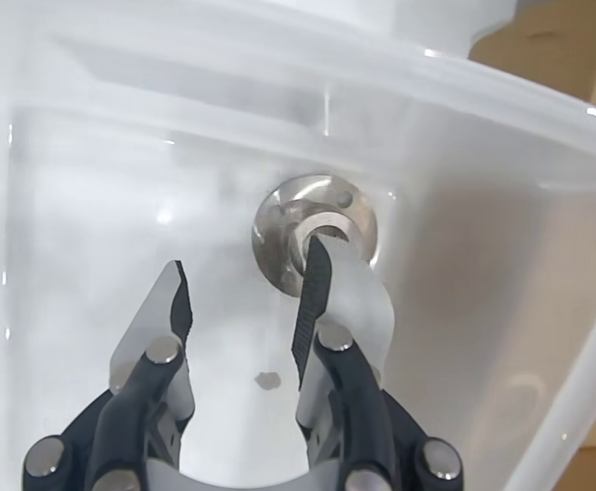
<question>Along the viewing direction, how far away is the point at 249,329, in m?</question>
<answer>0.175m</answer>
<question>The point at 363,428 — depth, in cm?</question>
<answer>6.6cm</answer>
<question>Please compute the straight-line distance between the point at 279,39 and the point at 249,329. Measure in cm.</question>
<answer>13.9cm</answer>
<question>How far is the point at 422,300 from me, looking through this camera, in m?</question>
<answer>0.178m</answer>
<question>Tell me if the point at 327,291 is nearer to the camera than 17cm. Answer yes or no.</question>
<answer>Yes</answer>
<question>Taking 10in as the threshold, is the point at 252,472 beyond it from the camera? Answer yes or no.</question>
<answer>No</answer>
